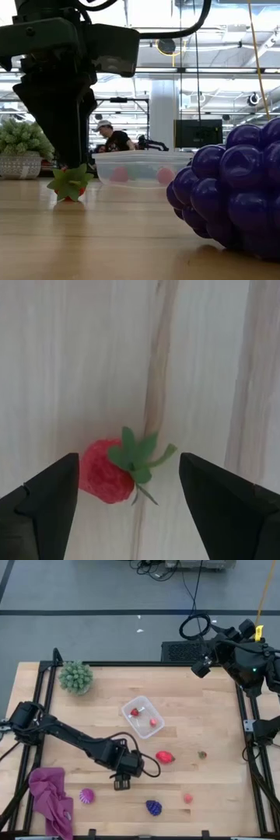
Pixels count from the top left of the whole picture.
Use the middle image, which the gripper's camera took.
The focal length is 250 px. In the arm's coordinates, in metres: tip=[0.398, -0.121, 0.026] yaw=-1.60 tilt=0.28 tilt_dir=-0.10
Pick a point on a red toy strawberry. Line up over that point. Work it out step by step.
Red toy strawberry: at (106, 480)
Going straight down, the gripper lands at: (127, 455)
Error right in the image ≈ -0.011 m
Error up in the image ≈ -0.011 m
Image right, in the arm's axes = (cos(yaw), sin(yaw)) = (cos(-1.60), sin(-1.60)) = (-0.029, -1.000)
Image up, in the arm's axes = (-sin(yaw), cos(yaw)) = (1.000, -0.029)
Move = error right × image right + error up × image up = -0.011 × (-0.029, -1.000) + (-0.011) × (1.000, -0.029) = (-0.011, 0.011) m
New position = tip + move = (0.398, -0.121) + (-0.011, 0.011) = (0.387, -0.110) m
Distance to move = √((-0.011)² + 0.011²) = 0.016 m
Lined up before the move (within 0.02 m)? 0.016 < 0.02, so yes
